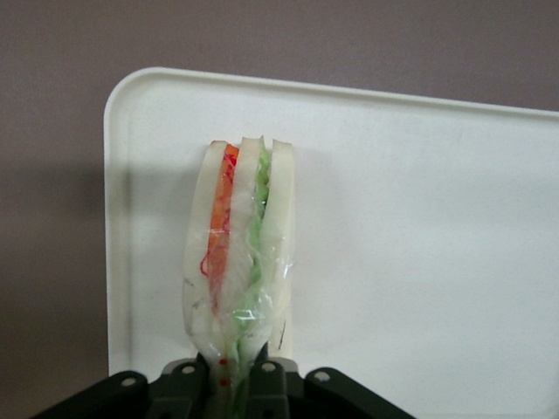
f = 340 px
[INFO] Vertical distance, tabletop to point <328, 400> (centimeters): 14
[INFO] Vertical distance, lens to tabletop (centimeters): 23
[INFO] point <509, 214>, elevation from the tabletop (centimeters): 0
